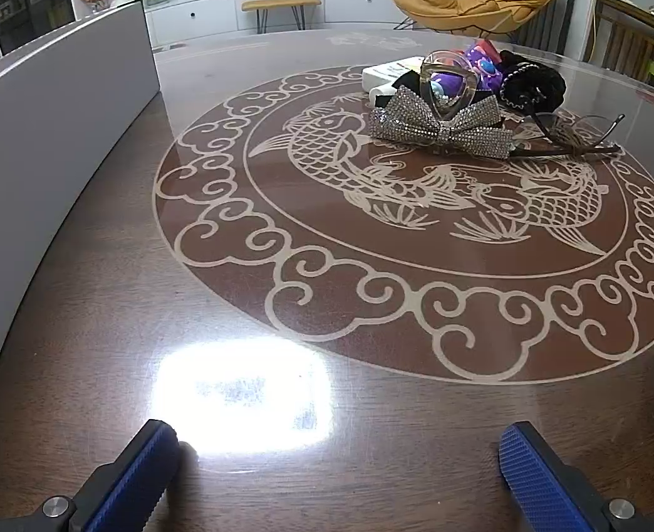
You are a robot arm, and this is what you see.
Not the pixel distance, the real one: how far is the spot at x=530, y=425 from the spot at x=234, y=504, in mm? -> About 91 mm
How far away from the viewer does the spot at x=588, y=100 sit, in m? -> About 0.332 m
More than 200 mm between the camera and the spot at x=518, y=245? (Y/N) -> N
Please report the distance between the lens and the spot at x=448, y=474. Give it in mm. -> About 98 mm
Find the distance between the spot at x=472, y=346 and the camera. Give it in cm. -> About 12.9 cm
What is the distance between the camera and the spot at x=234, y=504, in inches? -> About 3.7 in
